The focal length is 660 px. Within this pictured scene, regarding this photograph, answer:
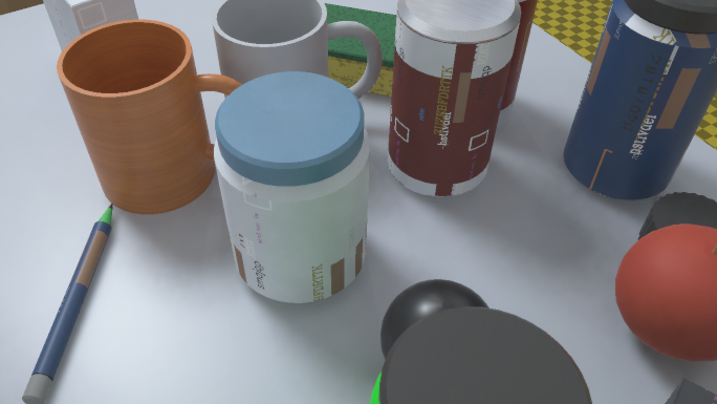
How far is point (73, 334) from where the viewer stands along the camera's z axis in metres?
0.354

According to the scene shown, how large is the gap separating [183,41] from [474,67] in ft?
0.549

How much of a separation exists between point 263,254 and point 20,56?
0.333m

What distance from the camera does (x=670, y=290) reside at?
0.316m

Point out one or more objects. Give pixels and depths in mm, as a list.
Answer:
- jar (657, 69): 353 mm
- pen (67, 313): 351 mm

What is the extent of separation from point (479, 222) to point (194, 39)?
29.1cm

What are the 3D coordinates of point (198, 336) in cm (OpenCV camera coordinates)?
(-8.7, 7.3, 35.4)

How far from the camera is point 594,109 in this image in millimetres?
396

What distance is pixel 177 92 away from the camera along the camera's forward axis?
0.366 metres

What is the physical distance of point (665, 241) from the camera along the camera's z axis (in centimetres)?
33.0

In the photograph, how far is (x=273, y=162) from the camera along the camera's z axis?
0.293 m

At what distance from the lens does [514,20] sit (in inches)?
13.76

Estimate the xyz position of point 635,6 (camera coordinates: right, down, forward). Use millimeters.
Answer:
(142, -100, 347)

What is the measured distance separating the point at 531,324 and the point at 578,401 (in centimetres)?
2.8

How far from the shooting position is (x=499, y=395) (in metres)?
0.201
